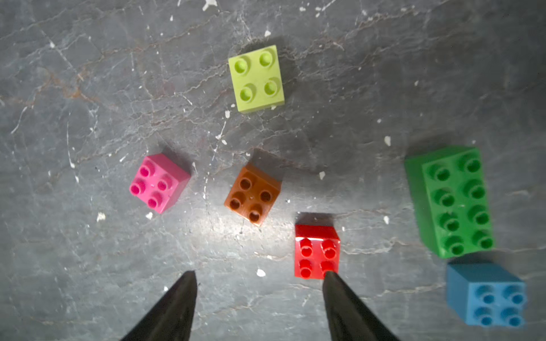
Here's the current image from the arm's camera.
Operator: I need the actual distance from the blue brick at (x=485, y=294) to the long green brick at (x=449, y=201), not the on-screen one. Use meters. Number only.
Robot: 0.066
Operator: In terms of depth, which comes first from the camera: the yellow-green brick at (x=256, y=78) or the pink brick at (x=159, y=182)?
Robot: yellow-green brick
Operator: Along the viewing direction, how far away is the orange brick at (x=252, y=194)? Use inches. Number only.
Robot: 5.5
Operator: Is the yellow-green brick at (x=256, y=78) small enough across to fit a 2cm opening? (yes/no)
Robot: no
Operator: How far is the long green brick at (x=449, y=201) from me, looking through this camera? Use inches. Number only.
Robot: 4.8
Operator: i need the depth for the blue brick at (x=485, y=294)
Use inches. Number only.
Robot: 5.0
